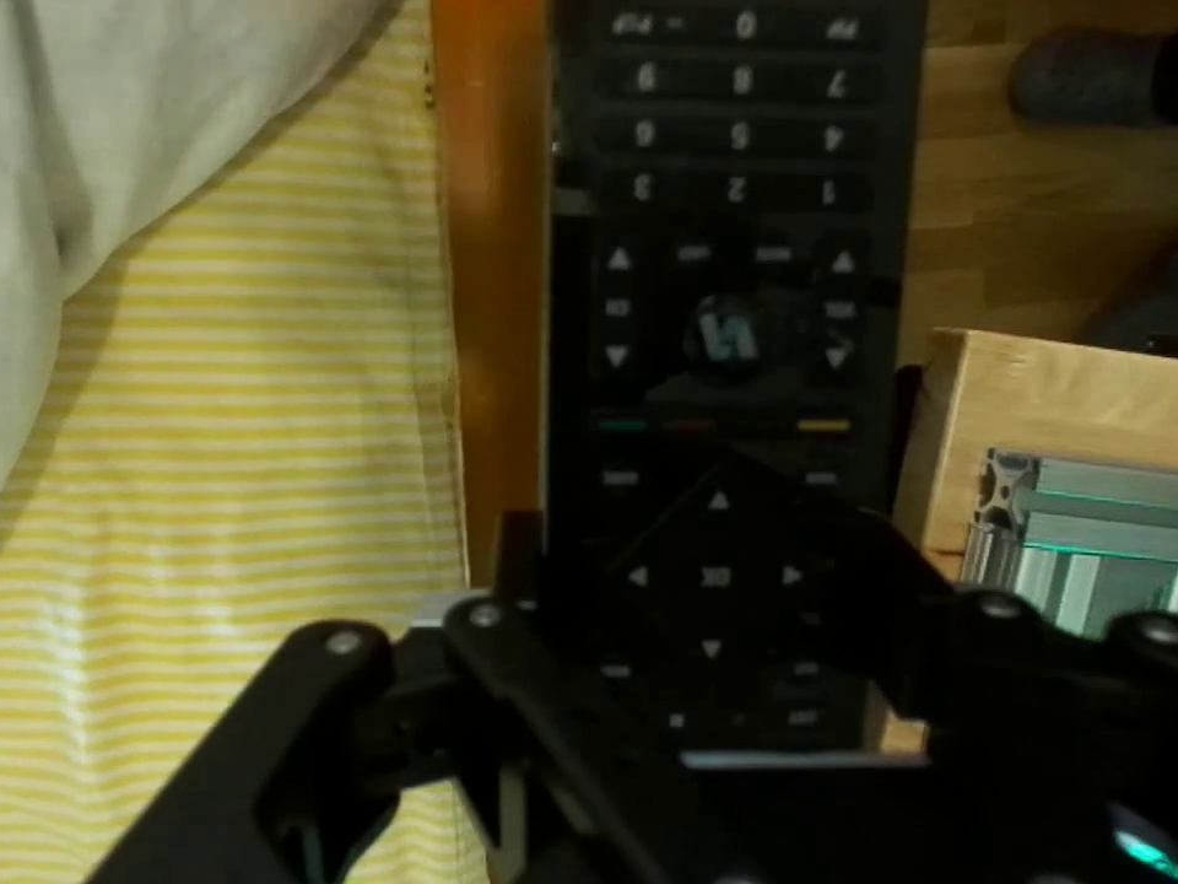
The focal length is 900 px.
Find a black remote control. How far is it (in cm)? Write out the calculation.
Position in the image: (693, 108)
Endpoints: (549, 366), (892, 376)
Apparent size = sqrt((892 - 549)^2 + (376 - 366)^2) = 343 px
Physical size ≈ 5.6 cm
Depth = focal length * physical size / apparent size = 900 * 5.6 / 343 = 14.7 cm
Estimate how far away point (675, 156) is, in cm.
14.2
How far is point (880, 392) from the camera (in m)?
0.148
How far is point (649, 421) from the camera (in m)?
0.150
